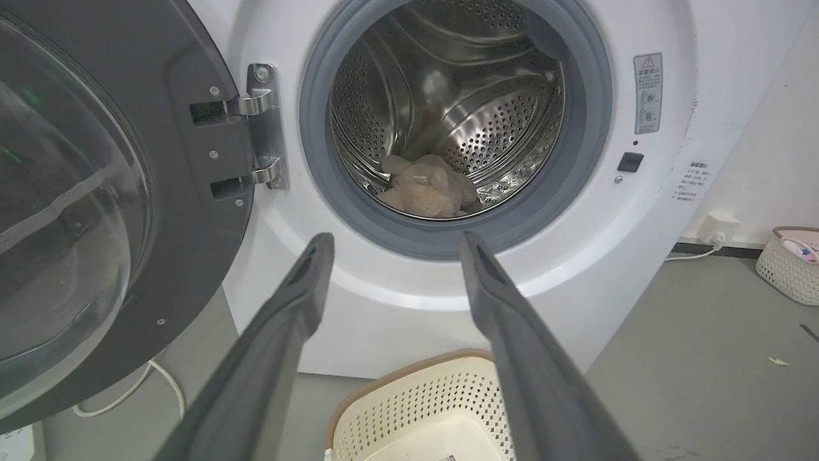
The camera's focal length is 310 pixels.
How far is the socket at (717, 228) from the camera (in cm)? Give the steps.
True size ≈ 10.5 cm
Edges: (709, 243), (726, 214)
Size in the image = √((726 − 709)² + (243 − 214)²) = 34 px
Distance from the camera = focal length × true size / size in the image = 310 × 10.5 / 34 = 95.7 cm
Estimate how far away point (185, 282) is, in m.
0.329
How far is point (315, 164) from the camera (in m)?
0.371
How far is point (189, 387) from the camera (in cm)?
57.1
